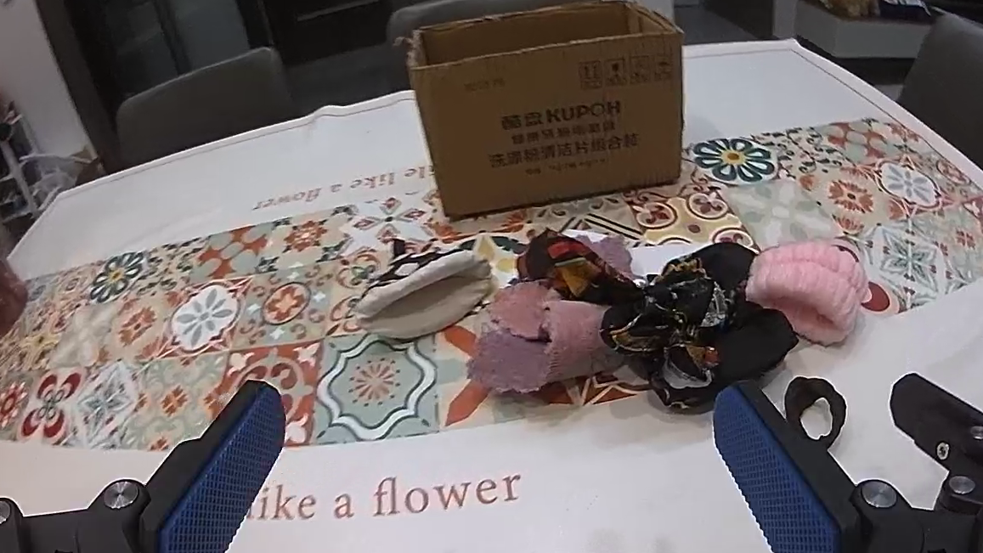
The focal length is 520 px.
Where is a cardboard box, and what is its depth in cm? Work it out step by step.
Position in the image: (545, 104)
Opposite edges: (422, 125), (682, 83)
Size in pixels = √((682 - 422)² + (125 - 83)²) = 263 px
True size ≈ 22.9 cm
Depth = focal length · true size / size in pixels = 520 · 22.9 / 263 = 45.3 cm
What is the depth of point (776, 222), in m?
0.427
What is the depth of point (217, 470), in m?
0.080
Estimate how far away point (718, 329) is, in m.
0.305
